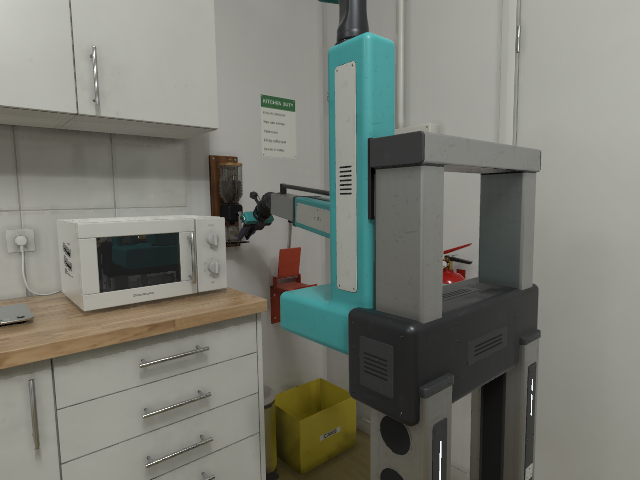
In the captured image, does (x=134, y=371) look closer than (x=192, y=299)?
Yes

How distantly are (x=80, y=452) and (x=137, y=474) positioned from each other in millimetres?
183

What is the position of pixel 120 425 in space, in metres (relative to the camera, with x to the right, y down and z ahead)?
(-0.545, 0.507, 1.136)

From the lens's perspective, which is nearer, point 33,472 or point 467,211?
point 33,472

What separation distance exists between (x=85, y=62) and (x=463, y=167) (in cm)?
115.5

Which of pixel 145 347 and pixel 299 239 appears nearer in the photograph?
pixel 145 347

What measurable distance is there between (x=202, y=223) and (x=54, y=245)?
1.868ft

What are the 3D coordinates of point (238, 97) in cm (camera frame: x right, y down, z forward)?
(-38.1, -66.6, 194.4)

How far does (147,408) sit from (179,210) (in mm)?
867

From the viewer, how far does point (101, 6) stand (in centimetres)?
126.2

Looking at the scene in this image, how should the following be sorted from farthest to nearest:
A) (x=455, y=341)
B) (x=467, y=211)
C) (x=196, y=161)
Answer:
1. (x=196, y=161)
2. (x=467, y=211)
3. (x=455, y=341)

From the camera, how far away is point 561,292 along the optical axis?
143.2cm

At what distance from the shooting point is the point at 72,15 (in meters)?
1.215

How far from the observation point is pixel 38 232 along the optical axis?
4.812 feet

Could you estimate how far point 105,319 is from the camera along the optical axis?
3.828 ft

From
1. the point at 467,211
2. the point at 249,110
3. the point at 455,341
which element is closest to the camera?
the point at 455,341

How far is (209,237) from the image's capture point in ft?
4.639

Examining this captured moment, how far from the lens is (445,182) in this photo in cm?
174.1

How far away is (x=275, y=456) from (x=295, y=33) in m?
2.054

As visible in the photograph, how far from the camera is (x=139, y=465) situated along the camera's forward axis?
3.861ft

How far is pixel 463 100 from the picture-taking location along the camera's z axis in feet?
5.420

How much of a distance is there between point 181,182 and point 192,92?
45.0cm

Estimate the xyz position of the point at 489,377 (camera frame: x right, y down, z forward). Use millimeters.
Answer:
(328, 266, 805)
